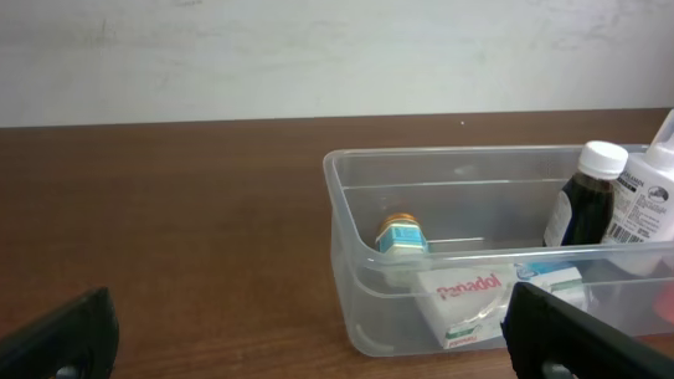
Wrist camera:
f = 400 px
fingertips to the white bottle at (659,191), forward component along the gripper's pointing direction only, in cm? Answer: About 20.6 cm.
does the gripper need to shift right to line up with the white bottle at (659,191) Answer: Yes.
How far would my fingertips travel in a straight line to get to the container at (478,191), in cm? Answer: About 29.4 cm.
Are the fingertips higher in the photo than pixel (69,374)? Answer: Yes.
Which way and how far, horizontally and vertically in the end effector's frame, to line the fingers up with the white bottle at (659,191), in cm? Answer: Right 27.5 cm / down 8.8 cm.
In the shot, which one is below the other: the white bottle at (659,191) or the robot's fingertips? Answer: The robot's fingertips.
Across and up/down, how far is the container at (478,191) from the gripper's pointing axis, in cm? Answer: Right 14.3 cm / down 10.5 cm.
